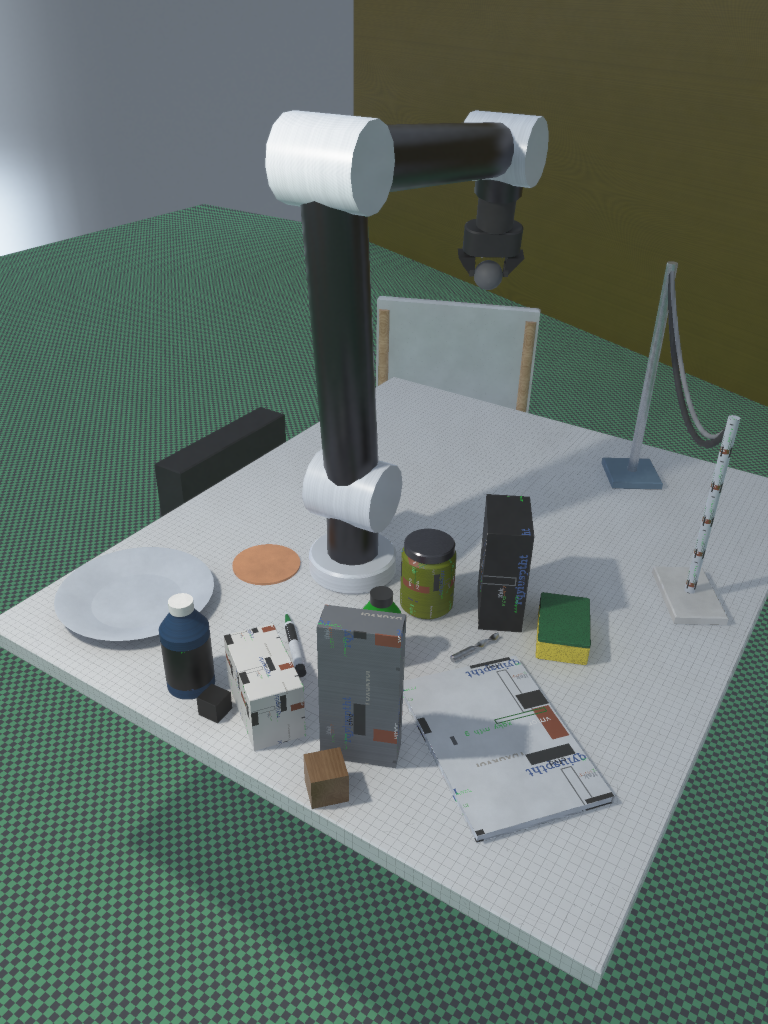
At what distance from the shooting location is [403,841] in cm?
91.6

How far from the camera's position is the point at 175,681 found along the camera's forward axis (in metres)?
1.075

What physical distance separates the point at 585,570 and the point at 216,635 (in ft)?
1.877

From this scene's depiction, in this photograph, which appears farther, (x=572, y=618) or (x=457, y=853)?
(x=572, y=618)

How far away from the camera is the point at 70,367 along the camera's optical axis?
13.031 feet

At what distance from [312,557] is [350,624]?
39.8 centimetres

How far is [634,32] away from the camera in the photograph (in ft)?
12.384

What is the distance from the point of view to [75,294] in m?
4.866

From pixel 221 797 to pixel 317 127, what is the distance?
1467 mm

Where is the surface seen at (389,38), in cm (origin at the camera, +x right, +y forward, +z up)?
(3.3, 516.3, 283.7)

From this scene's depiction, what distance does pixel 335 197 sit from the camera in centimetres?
95.0

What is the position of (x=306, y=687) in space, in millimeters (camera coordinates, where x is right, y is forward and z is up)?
(-100, 1111, -226)

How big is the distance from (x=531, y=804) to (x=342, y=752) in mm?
221

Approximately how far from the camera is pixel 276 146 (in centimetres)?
95.2

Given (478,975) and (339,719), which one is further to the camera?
(478,975)

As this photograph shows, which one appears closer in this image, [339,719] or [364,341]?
[339,719]

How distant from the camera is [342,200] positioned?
3.117 ft
